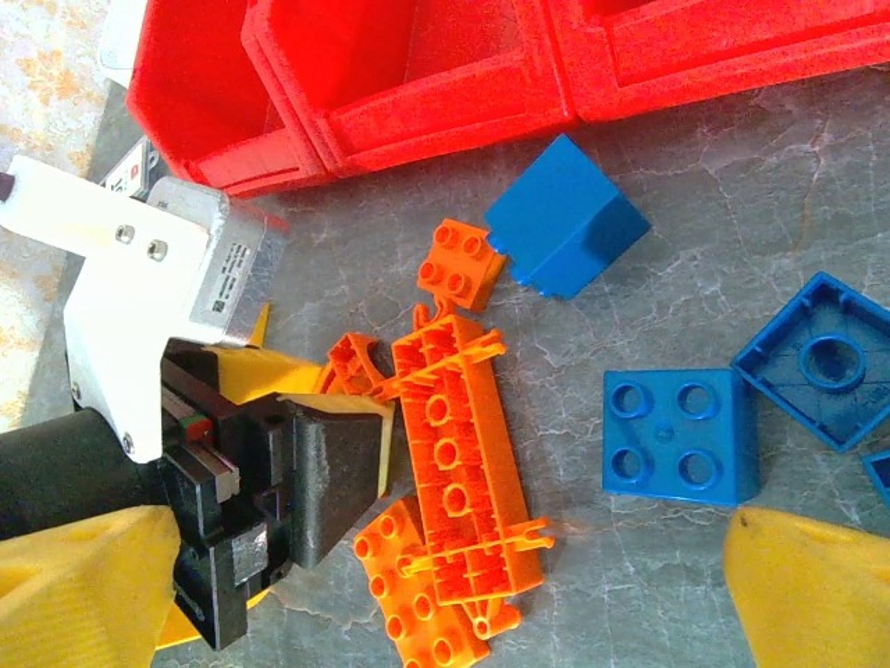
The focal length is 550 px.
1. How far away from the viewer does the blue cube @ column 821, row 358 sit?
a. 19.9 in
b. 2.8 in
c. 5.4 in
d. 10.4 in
c.
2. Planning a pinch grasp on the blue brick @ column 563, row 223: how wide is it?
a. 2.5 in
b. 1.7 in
b.
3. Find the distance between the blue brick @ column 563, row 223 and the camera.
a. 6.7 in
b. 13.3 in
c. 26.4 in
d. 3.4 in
a.
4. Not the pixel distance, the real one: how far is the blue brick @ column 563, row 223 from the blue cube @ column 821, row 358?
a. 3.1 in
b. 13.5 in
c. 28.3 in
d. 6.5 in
a.
